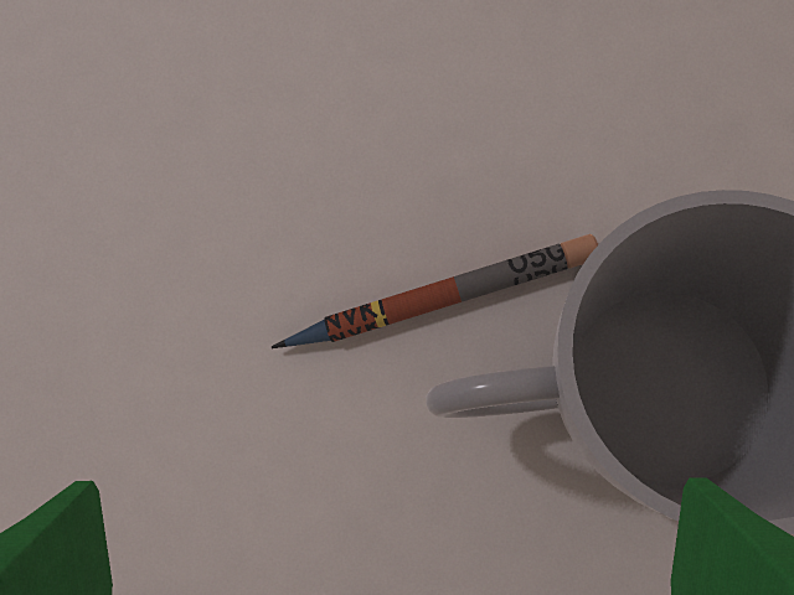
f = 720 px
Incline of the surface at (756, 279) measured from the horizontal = 84 deg
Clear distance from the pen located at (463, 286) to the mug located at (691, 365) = 1.5 centimetres
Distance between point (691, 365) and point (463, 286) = 9.2 centimetres
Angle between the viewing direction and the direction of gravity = 15 deg
